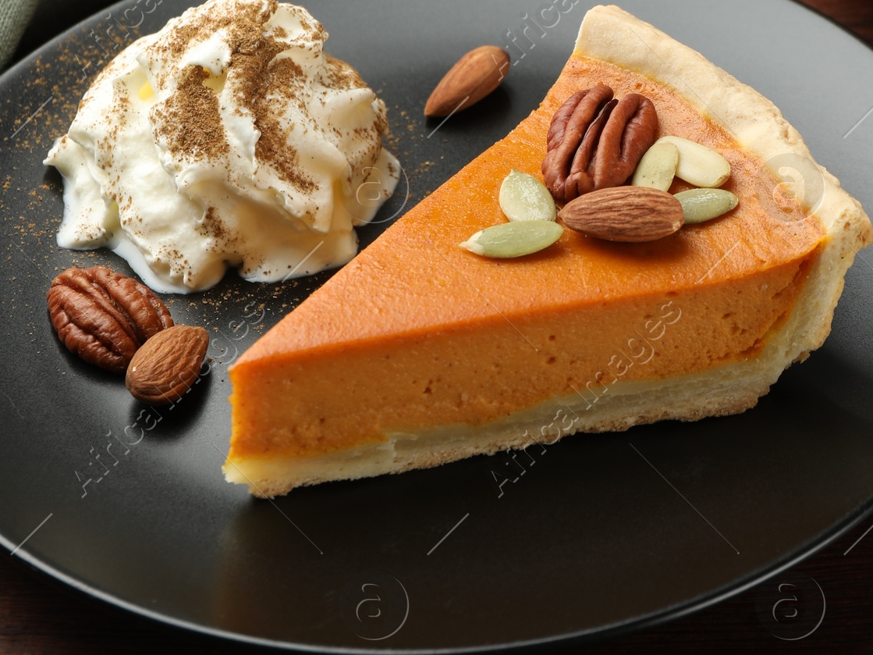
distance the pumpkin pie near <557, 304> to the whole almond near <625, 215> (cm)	2.2
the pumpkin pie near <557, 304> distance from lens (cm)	49.9
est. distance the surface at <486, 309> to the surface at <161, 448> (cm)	6.8
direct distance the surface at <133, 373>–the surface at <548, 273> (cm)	8.3
